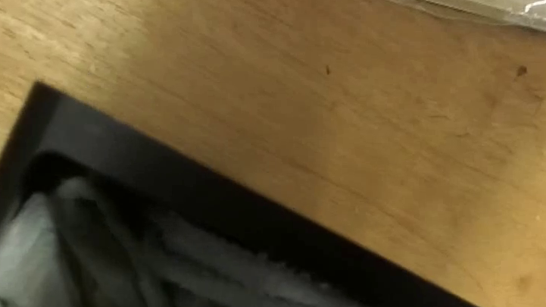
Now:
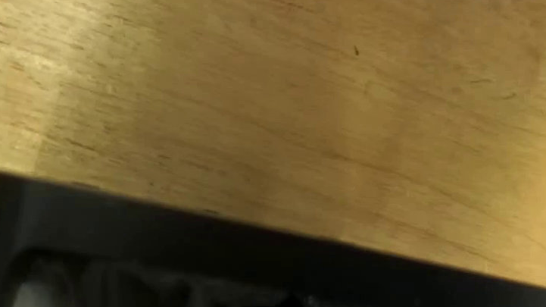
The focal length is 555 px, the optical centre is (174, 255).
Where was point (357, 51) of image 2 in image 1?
[328, 71]
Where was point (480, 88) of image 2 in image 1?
[437, 123]
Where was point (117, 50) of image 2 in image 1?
[106, 34]
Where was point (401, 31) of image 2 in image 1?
[371, 59]
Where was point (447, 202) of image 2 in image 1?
[392, 224]
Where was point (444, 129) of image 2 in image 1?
[398, 155]
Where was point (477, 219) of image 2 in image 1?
[418, 243]
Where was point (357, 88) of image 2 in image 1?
[324, 105]
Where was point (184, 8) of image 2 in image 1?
[173, 5]
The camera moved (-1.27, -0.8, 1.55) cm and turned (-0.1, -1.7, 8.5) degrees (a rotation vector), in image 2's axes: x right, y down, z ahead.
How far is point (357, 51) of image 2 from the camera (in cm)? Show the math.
Match in image 1: (328, 71)
Lens distortion: small
Without the rotation = (328, 71) rotated by (0.1, 1.7, -8.5) degrees = (317, 46)
Shift in x = 317 - 357 = -40 px
Pixels from centre = 317 - 174 = 143 px
Depth = (focal length * move right - pixels from centre * move ahead) / shift = (555 * (-1.27) - 143 * 1.55) / (-40) = (-704.85 - 221.65) / (-40) = -926.5 / (-40) = 23.2 cm
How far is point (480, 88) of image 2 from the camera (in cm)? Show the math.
Match in image 1: (437, 123)
Lens distortion: small
Without the rotation = (437, 123) rotated by (0.1, 1.7, -8.5) degrees = (435, 81)
Shift in x = 435 - 480 = -45 px
Pixels from centre = 435 - 174 = 261 px
Depth = (focal length * move right - pixels from centre * move ahead) / shift = (555 * (-1.27) - 261 * 1.55) / (-45) = (-704.85 - 404.55) / (-45) = -1109.4 / (-45) = 24.7 cm
